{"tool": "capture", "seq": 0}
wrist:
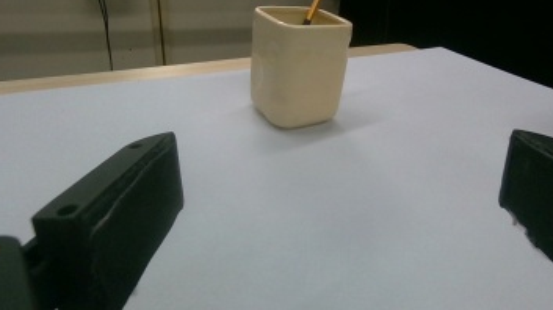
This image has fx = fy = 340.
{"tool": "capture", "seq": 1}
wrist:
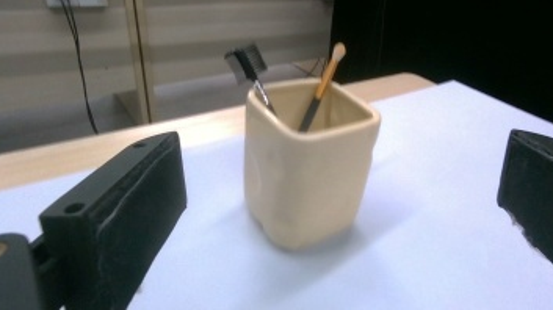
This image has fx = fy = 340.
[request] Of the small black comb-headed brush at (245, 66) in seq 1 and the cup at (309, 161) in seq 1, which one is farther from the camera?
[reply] The small black comb-headed brush.
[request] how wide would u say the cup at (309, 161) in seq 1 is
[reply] Maybe 9.7 cm.
